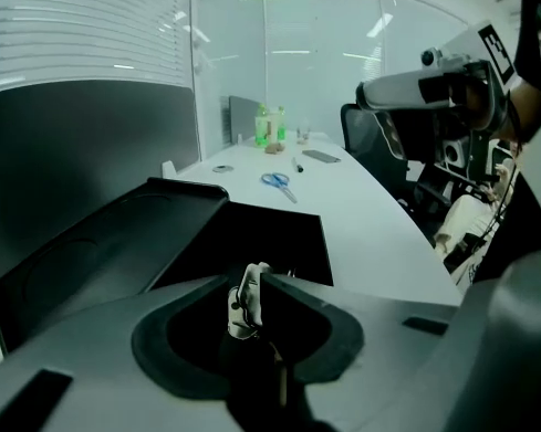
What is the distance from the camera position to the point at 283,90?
4.508 feet

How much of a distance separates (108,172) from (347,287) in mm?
408

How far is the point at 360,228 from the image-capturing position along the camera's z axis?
0.920 ft

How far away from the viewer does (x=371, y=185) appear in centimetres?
45.0

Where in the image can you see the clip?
[243, 312]

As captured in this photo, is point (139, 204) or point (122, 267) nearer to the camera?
point (122, 267)

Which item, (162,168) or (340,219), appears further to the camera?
(162,168)

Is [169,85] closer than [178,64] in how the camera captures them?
Yes

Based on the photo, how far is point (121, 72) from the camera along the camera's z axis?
0.179 meters

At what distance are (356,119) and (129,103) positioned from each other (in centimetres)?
111.1

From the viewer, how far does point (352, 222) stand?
29.2 centimetres

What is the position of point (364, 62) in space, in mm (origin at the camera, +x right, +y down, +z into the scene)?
(960, -1384, 1113)

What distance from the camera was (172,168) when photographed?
1.232 ft

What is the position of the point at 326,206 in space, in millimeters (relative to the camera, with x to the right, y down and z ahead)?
(114, -19, 337)

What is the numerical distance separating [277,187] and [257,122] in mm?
501

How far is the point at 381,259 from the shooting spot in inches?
8.68

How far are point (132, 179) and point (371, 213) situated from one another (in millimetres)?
493

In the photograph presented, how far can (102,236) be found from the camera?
11.2 cm
